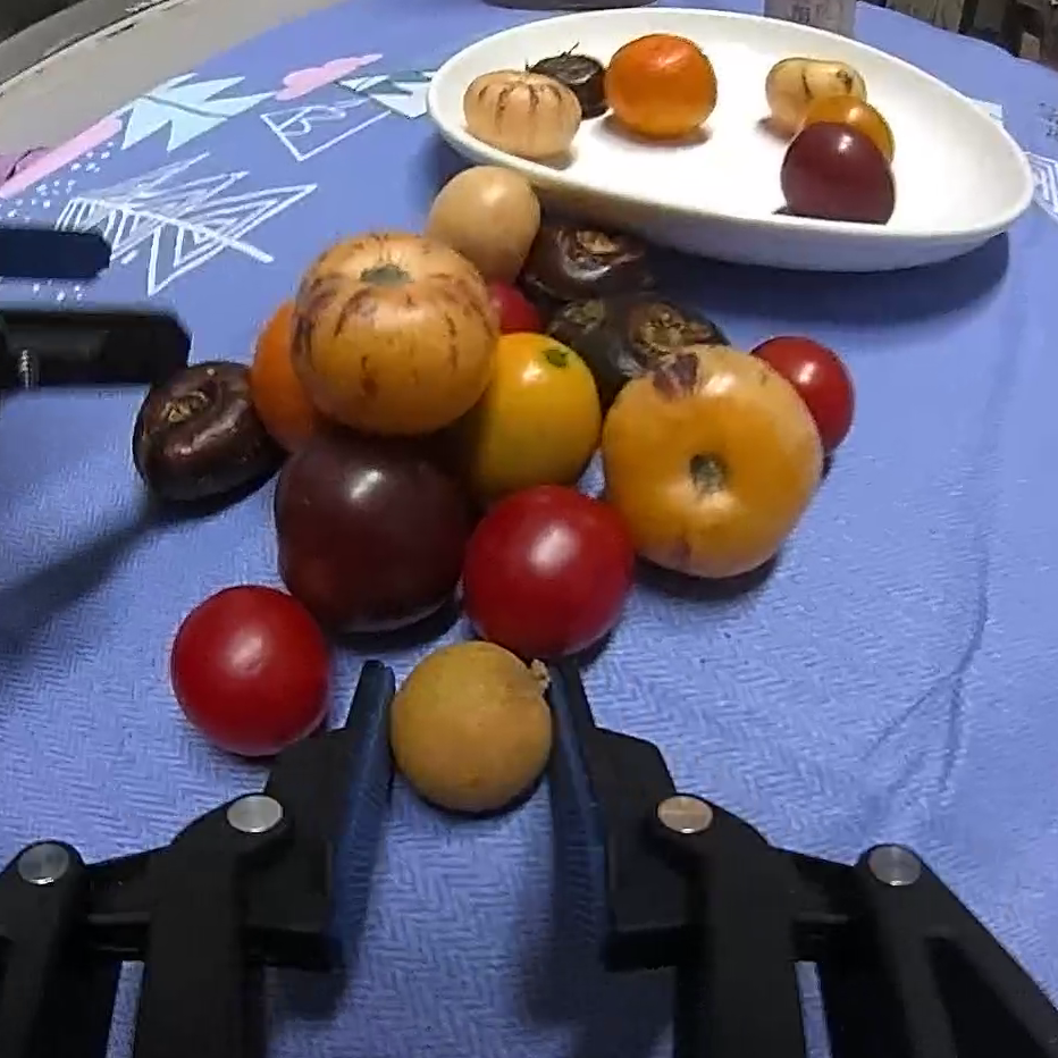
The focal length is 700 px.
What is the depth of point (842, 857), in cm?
10.0
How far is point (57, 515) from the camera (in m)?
0.174
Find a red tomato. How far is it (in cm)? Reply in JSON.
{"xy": [251, 670], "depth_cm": 11.3}
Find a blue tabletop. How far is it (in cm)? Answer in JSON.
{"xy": [1046, 616], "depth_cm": 12.0}
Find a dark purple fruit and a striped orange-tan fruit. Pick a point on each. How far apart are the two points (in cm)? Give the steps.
Dark purple fruit: at (372, 528), depth ≈ 12.0 cm
Striped orange-tan fruit: at (395, 333), depth ≈ 10.9 cm
Gap across the image ≈ 3.2 cm
Depth gap = 12.0 - 10.9 = 1.1 cm
Straight-line distance = sqrt(gap across the image^2 + depth gap^2) = sqrt(3.2^2 + 1.1^2) = 3.4 cm
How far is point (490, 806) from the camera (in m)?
0.109
